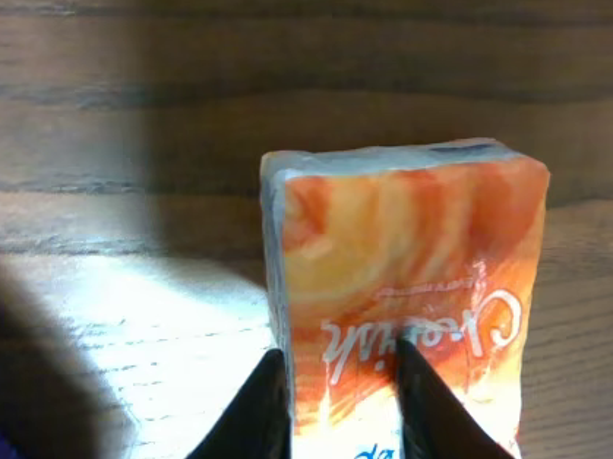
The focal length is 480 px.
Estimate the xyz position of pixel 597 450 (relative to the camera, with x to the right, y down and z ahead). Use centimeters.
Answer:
(9.0, 6.9, 14.4)

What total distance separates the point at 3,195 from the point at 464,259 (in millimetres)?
93

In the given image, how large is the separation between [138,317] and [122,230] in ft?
0.070

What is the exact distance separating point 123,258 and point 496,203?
0.078 metres

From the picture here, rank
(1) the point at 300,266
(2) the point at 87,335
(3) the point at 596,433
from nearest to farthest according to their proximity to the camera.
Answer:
(1) the point at 300,266 < (2) the point at 87,335 < (3) the point at 596,433

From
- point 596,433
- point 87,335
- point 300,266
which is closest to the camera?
point 300,266

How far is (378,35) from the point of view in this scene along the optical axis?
0.318 ft

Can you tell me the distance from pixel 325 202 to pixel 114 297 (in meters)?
0.057

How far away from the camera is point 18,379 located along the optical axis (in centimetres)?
11.1

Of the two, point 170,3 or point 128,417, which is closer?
point 170,3

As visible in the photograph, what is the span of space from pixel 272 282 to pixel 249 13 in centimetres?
5.4

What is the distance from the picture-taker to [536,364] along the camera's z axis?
0.130m

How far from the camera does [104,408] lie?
0.382 ft

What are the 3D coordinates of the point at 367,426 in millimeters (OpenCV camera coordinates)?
(12, 39, 94)

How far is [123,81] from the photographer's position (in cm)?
9.4

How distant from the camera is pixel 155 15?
3.57 inches

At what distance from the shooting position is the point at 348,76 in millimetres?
99

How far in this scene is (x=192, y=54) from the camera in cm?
9.4

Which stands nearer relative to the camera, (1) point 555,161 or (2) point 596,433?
(1) point 555,161

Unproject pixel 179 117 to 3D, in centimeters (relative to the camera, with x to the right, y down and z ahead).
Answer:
(-2.6, -2.3, 9.7)

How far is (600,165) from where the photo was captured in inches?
4.46

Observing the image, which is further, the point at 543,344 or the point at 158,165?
the point at 543,344
